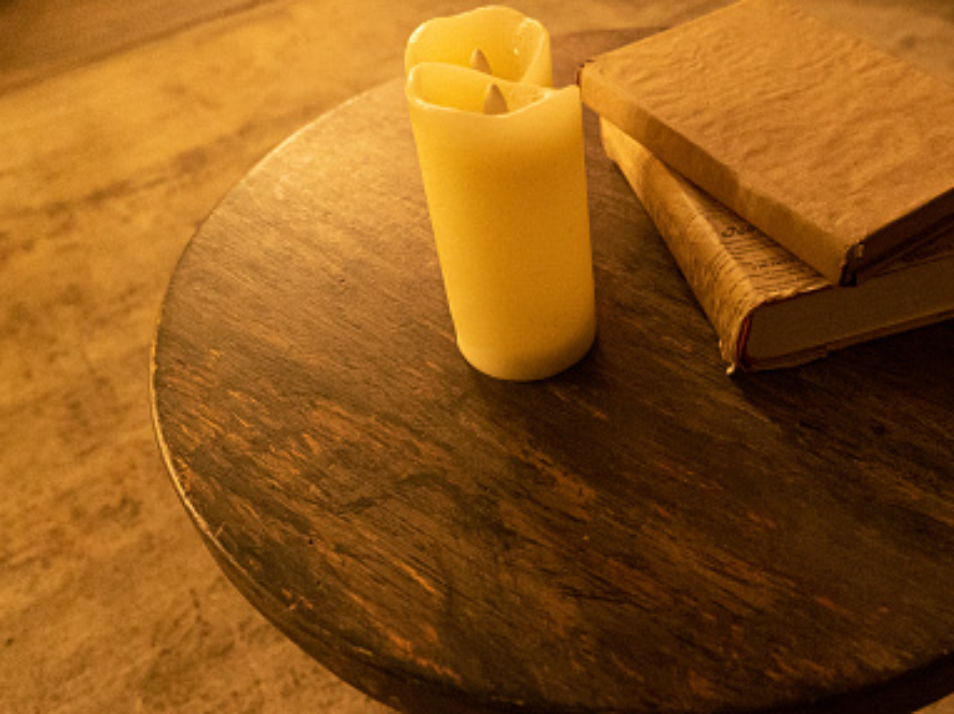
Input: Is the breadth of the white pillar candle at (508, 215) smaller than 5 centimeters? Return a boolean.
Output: False
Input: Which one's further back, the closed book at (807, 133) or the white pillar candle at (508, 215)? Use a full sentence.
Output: Of the closed book at (807, 133) and the white pillar candle at (508, 215), the camera is farther from the closed book.
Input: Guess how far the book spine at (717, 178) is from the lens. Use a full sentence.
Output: The distance from the camera to the book spine at (717, 178) is 52.3 centimeters.
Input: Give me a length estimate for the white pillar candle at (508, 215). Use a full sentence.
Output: Lengthwise, the white pillar candle at (508, 215) comes in at around 13.6 centimeters.
